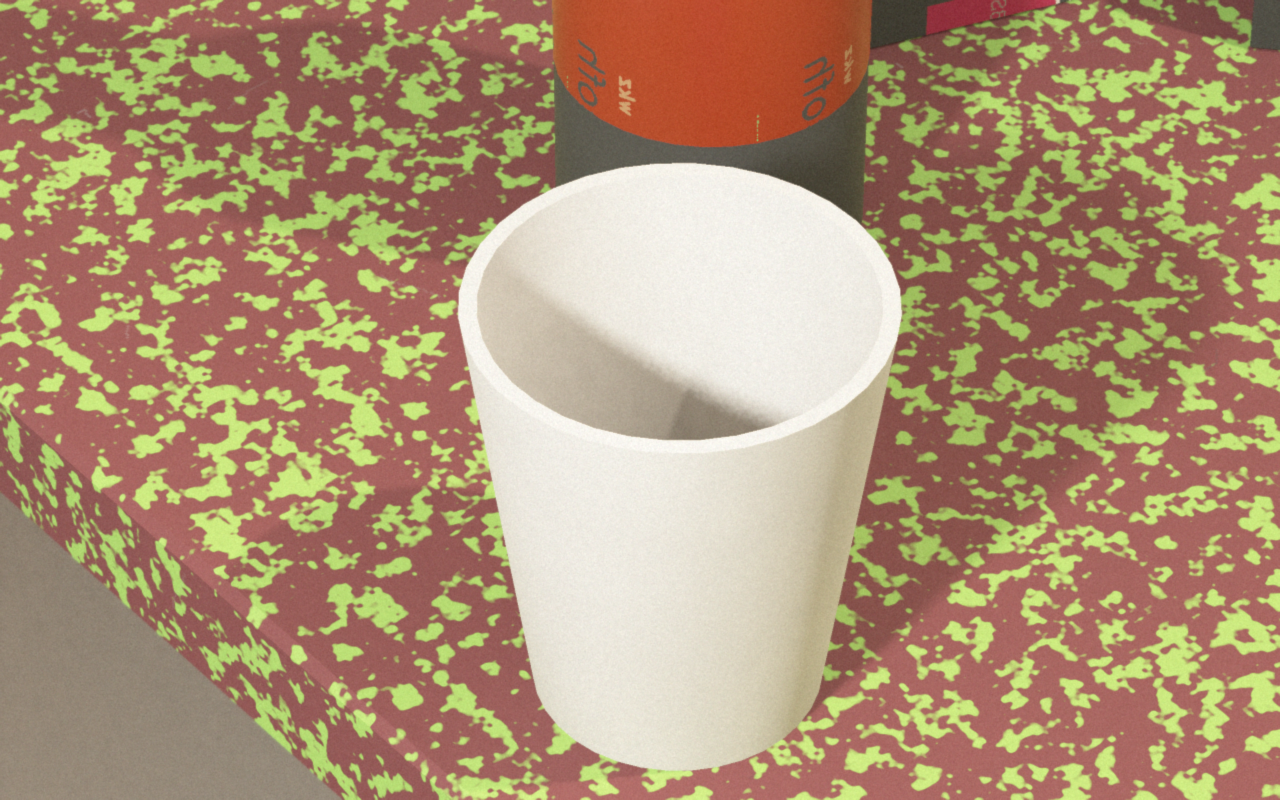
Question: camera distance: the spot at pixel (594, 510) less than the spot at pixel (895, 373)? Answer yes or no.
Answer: yes

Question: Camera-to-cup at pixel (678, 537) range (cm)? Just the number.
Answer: 78.4

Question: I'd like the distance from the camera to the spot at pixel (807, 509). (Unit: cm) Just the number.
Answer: 79.0

